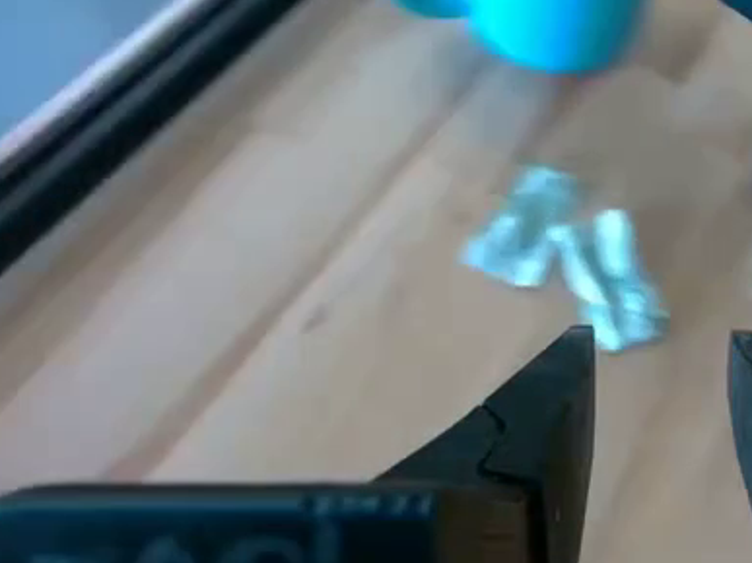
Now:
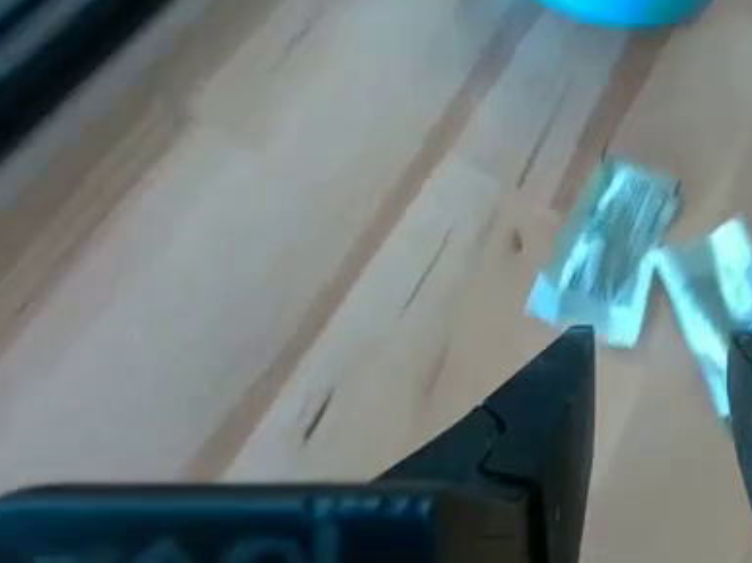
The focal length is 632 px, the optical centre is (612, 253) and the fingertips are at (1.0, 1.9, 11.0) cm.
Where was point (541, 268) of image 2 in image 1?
[477, 233]
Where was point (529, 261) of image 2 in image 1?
[468, 228]
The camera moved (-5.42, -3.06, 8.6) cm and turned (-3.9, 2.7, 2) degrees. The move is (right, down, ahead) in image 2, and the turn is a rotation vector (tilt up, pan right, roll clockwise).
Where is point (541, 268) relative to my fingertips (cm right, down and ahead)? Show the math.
In image 1: (477, 233)
Lens distortion: small
Corrected for the turn = (477, 233) rotated by (3.9, -2.7, -2) degrees = (443, 195)
Shift in x = 443 - 541 = -98 px
Pixels from centre = 443 - 612 = -169 px
Depth = (focal length · move right - pixels from centre · move ahead) / shift = (632 · (-5.42) - (-169) · 8.6) / (-98) = (-3425.44 - (-1453.4)) / (-98) = -1972.04 / (-98) = 20.1 cm
Right of the camera = (x - centre x) · depth / focal length = (541 - 612) · 20.1 / 632 = -2.3 cm
Down from the camera = (y - centre y) · depth / focal length = (268 - 253) · 20.1 / 632 = 0.5 cm
From the fingertips = (right, down, depth) - fingertips = (-2.3, 0.5, 20.1) - (1.0, 1.9, 11.0) = (-3.3, -1.4, 9.1) cm
Between the fingers? no
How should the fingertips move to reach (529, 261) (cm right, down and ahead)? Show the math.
In image 1: (468, 228)
Lens distortion: small
Corrected for the turn = (468, 228) rotated by (3.9, -2.7, -2) degrees = (434, 190)
Shift in x = 434 - 529 = -95 px
Pixels from centre = 434 - 612 = -178 px
Depth = (focal length · move right - pixels from centre · move ahead) / shift = (632 · (-5.42) - (-178) · 8.6) / (-95) = (-3425.44 - (-1530.8)) / (-95) = -1894.64 / (-95) = 19.9 cm
Right of the camera = (x - centre x) · depth / focal length = (529 - 612) · 19.9 / 632 = -2.6 cm
Down from the camera = (y - centre y) · depth / focal length = (261 - 253) · 19.9 / 632 = 0.3 cm
From the fingertips = (right, down, depth) - fingertips = (-2.6, 0.3, 19.9) - (1.0, 1.9, 11.0) = (-3.6, -1.6, 8.9) cm
Between the fingers? no
